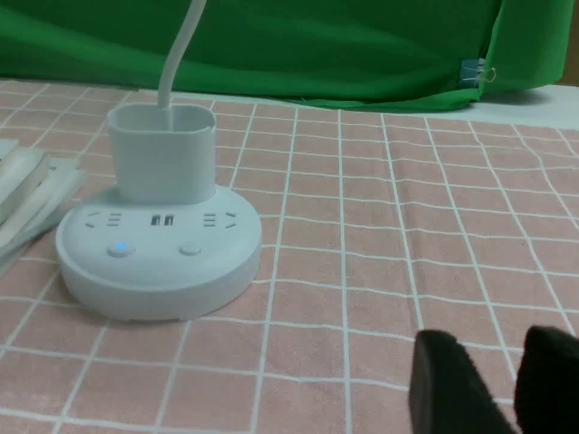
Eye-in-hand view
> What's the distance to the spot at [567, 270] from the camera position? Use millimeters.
about 399 mm
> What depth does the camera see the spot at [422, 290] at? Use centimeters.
about 37.2 cm
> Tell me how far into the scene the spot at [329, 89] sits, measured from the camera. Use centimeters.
about 64.4 cm
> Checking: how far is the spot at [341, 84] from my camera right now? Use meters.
about 0.645 m
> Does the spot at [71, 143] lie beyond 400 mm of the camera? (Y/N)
Y
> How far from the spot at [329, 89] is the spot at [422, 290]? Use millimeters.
about 341 mm
